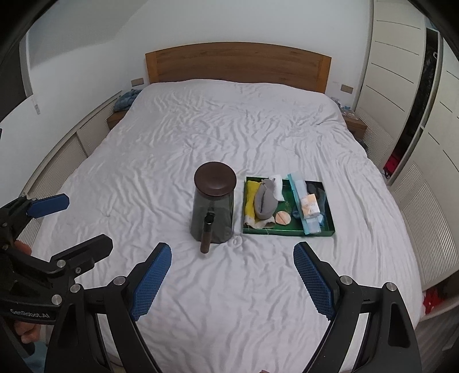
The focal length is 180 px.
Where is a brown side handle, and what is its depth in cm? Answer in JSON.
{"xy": [209, 218], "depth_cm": 43.0}
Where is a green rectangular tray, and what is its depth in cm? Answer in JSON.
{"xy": [294, 228], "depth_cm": 56.1}
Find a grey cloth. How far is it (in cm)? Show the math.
Position in the image: (265, 202)
Endpoints: (254, 199), (276, 199)
Span in the image = 276 - 254 = 22 px
Physical span: about 7.7 cm
Depth = focal length * physical span / span in the image = 180 * 7.7 / 22 = 63.0 cm
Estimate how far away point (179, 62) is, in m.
1.365
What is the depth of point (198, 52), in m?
1.291
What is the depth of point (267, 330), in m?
0.360
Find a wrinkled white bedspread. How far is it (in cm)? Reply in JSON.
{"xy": [235, 308], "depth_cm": 40.5}
